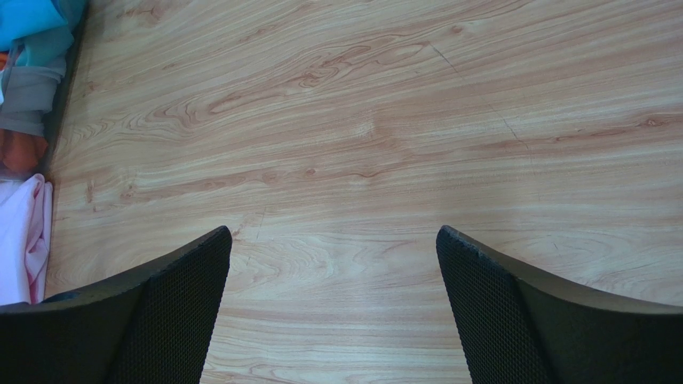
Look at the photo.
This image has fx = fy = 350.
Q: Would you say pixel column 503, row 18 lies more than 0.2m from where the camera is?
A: Yes
